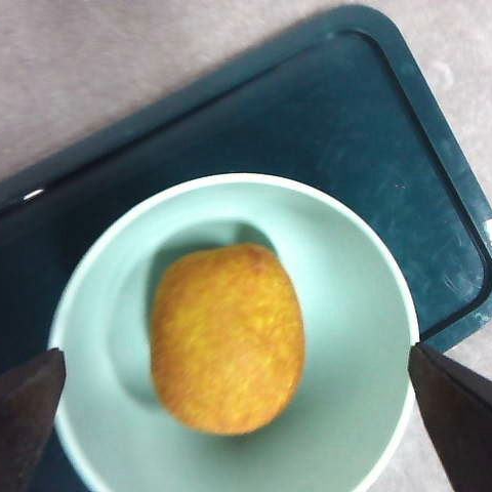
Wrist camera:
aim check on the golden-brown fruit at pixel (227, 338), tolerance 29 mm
Yes
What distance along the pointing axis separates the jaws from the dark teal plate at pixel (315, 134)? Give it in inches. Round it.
5
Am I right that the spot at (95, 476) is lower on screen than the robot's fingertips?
Yes
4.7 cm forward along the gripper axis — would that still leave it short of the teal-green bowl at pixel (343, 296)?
Yes
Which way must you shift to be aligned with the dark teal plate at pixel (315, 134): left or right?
right
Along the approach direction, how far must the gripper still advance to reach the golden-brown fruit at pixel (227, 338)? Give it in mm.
32
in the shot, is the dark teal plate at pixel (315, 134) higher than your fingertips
Yes
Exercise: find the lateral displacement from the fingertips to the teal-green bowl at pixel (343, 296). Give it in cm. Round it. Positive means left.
-4
